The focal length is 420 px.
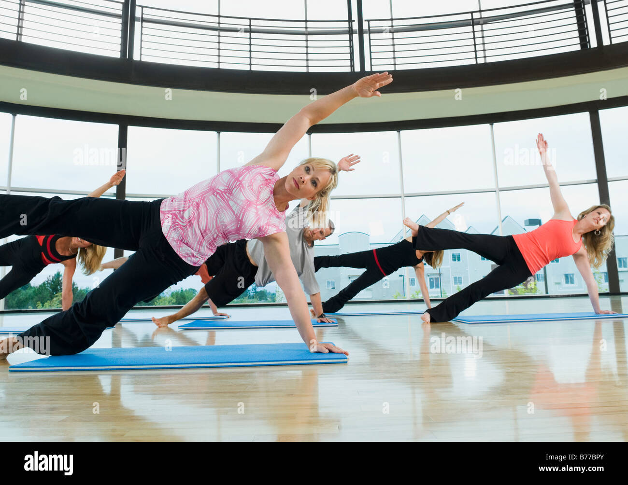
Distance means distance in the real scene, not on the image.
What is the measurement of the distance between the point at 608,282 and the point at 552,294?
28.3 inches

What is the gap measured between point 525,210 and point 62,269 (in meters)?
6.39

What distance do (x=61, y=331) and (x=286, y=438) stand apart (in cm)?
123

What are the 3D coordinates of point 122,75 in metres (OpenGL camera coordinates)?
(-2.24, 1.97, -4.91)

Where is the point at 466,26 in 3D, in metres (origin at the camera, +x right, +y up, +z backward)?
(2.14, 3.02, -5.85)

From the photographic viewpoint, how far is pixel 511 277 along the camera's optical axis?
9.70 ft

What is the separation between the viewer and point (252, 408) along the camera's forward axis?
1003mm

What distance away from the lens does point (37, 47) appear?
4.51 metres

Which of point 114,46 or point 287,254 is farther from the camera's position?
point 114,46

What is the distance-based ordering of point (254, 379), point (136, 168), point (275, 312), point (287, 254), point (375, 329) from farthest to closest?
point (136, 168), point (275, 312), point (375, 329), point (287, 254), point (254, 379)

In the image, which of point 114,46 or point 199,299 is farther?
point 114,46

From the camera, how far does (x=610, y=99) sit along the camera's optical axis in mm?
5887

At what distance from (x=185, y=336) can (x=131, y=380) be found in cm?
121

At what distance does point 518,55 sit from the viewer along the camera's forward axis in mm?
5980

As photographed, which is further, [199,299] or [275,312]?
[275,312]

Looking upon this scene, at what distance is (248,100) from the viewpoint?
17.8ft

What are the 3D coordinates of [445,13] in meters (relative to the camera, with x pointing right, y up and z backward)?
(1.89, 3.30, -6.02)

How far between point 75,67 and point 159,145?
1429mm

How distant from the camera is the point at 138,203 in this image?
61.0 inches

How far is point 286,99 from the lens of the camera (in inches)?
214

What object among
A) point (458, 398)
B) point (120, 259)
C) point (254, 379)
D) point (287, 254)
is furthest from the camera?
point (120, 259)

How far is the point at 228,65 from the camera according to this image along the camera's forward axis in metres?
5.68

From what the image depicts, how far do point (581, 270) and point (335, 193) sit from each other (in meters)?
3.64
